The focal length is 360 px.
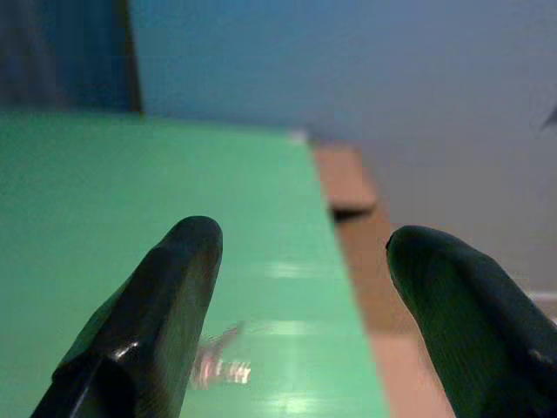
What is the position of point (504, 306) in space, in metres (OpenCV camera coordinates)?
(0.039, 0.017, 0.061)

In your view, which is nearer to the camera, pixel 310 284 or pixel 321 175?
pixel 310 284

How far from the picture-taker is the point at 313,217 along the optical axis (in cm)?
39.7

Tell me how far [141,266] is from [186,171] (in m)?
0.375

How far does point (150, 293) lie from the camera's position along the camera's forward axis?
63mm

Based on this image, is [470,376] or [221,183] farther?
[221,183]

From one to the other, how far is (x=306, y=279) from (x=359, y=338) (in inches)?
2.70

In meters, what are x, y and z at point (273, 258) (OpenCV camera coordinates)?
(-0.007, 0.047, 0.339)

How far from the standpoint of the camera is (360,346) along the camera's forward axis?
0.919 ft

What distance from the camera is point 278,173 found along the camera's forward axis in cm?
45.6

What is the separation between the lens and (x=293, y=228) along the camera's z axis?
1.234 ft

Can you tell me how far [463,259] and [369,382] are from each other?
220mm

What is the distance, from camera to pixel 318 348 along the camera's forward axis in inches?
10.71

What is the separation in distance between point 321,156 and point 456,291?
0.468 meters

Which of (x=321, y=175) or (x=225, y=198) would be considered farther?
(x=321, y=175)

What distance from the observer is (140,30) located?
0.468 m

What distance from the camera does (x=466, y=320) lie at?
0.067 meters

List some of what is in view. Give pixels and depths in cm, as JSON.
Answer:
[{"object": "blurred keys", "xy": [222, 367], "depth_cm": 24.9}]
